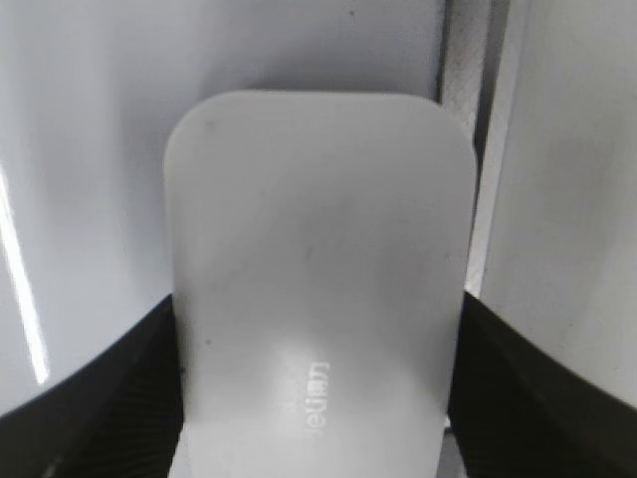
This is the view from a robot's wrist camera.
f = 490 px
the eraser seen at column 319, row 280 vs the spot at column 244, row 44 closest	the eraser seen at column 319, row 280
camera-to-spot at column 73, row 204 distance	13.7 centimeters
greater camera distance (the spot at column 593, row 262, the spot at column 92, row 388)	the spot at column 593, row 262
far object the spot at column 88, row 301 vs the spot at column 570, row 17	the spot at column 88, row 301
